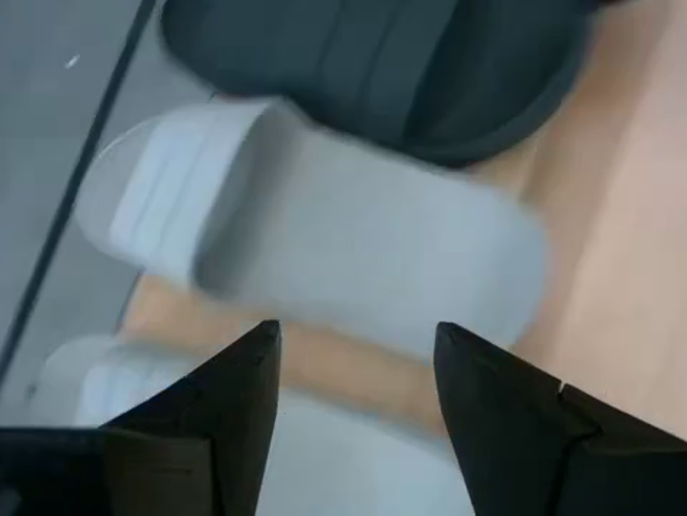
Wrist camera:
- In this picture, how far from the camera is the grey slide at (x=324, y=245)?
- 0.219 metres.
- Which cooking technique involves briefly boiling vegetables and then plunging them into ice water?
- Blanching
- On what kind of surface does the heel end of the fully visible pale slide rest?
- A light brown, wood-like surface
- From where this photo was taken, how far away is the surface at (x=242, y=267)?
- 0.228 metres.
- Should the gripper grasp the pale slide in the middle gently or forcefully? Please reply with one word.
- Gently
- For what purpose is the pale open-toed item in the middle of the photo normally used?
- It is normally worn on the foot as casual footwear.
